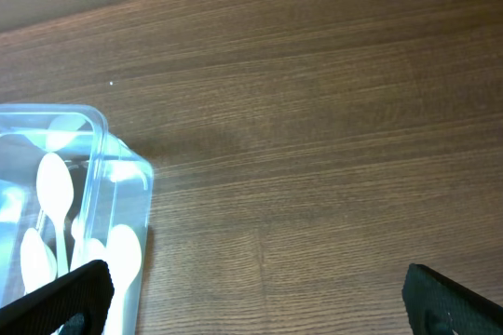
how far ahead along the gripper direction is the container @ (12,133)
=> 159 mm
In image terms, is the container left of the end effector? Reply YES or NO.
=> YES
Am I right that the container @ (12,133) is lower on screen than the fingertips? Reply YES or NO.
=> NO
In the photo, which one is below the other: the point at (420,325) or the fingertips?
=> the point at (420,325)
